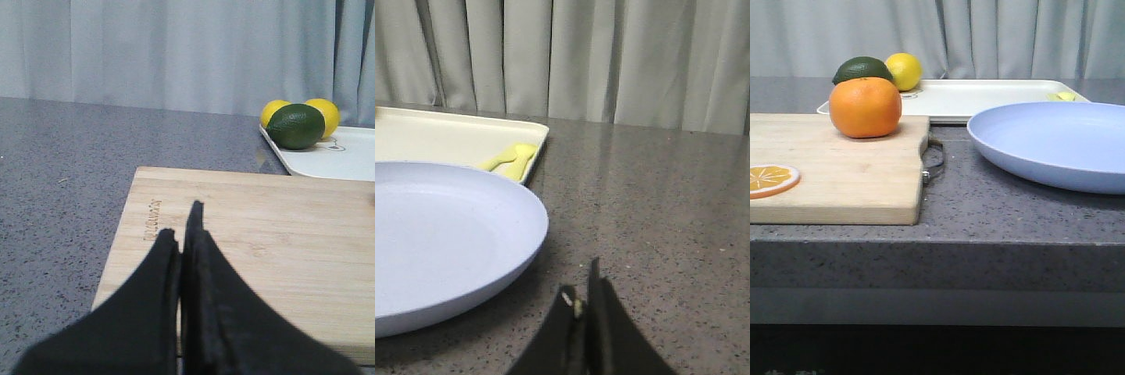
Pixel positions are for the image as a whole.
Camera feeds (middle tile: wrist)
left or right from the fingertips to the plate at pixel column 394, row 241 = Left
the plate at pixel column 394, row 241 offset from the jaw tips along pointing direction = 20.2 cm
